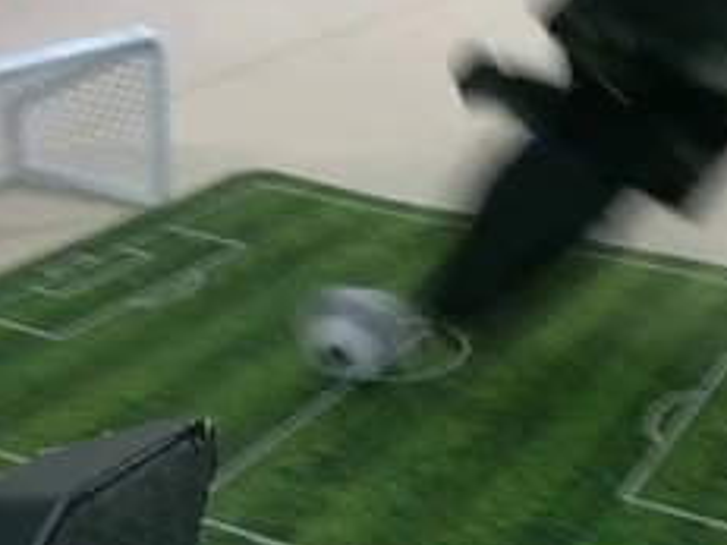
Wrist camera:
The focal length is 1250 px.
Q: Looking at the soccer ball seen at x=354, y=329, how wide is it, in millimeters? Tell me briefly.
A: To fit around the soccer ball seen at x=354, y=329, the fingers should spread 24 millimeters.
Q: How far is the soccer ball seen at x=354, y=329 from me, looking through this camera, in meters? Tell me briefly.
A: The z-distance from the camera to the soccer ball seen at x=354, y=329 is 0.295 meters.
